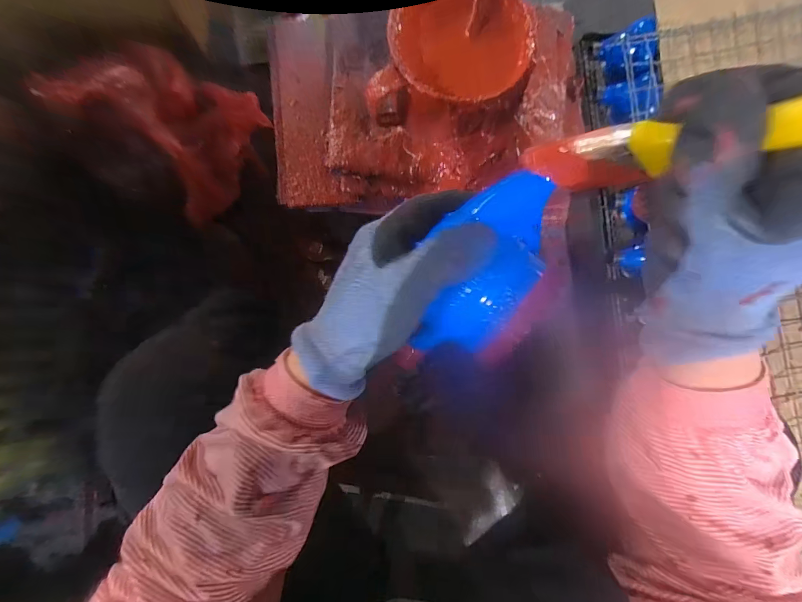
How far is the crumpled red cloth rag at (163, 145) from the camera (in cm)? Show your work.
Edge pixels: (25, 80), (240, 183)
True size ~ 32.3 cm
Size in pixels = sqrt((240 - 25)**2 + (183 - 80)**2) = 238 px
Focal length ~ 360 px
Distance = focal length * true size / size in pixels = 360 * 32.3 / 238 = 48.9 cm
